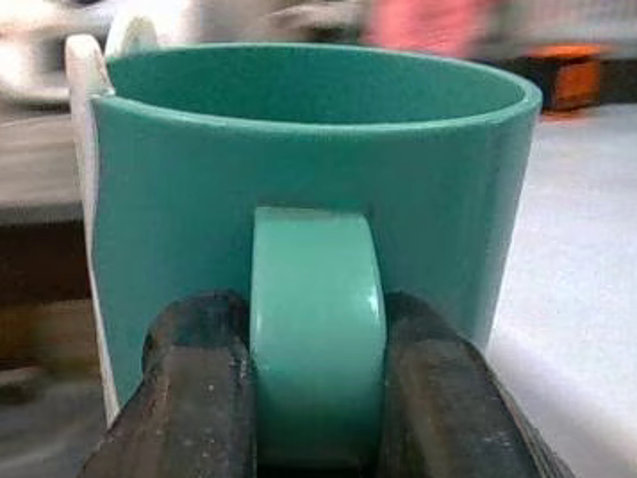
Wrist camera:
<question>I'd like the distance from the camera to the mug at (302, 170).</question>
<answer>9.0 cm</answer>
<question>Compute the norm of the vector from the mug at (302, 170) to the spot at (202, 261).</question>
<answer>2.0 cm</answer>
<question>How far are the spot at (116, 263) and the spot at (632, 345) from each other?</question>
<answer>32.8 cm</answer>
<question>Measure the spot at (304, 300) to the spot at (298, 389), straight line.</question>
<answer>1.0 cm</answer>
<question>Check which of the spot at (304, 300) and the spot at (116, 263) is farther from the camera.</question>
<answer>the spot at (116, 263)</answer>
